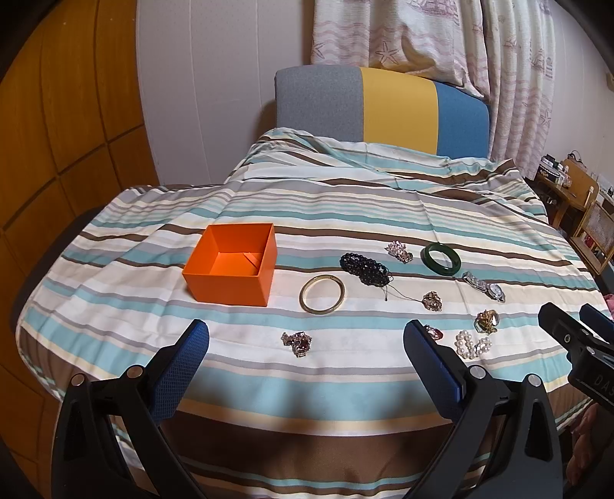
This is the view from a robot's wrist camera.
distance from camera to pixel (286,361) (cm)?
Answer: Looks like 23.4 cm.
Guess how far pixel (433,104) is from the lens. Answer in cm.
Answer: It's roughly 82.1 cm from the lens.
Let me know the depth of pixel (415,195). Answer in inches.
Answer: It's 19.9 in away.
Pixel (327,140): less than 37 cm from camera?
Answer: no
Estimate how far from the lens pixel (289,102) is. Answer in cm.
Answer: That's 85.5 cm.
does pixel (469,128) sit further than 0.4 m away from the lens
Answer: yes
